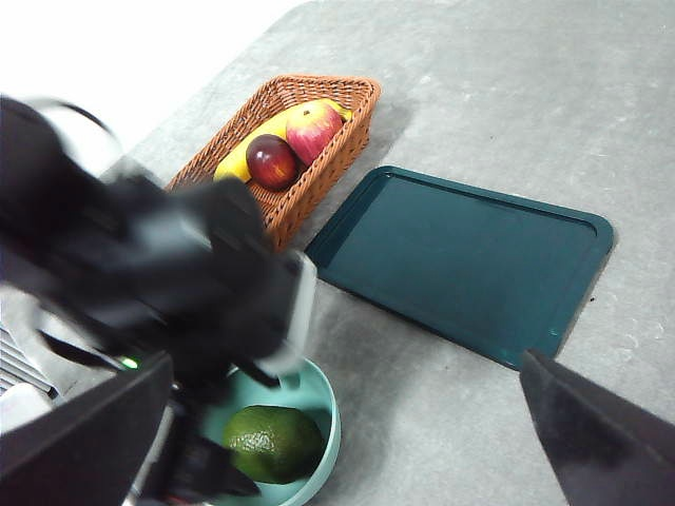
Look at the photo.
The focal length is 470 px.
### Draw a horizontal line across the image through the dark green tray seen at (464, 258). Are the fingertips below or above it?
The fingertips appear below the dark green tray seen at (464, 258) in the image.

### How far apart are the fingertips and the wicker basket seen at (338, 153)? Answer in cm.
It's 44.0 centimetres.

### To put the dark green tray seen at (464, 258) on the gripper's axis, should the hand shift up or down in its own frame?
Move the gripper down.

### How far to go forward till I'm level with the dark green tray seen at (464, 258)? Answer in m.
Estimated 0.307 metres.

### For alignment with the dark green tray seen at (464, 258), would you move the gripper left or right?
Looks like right.

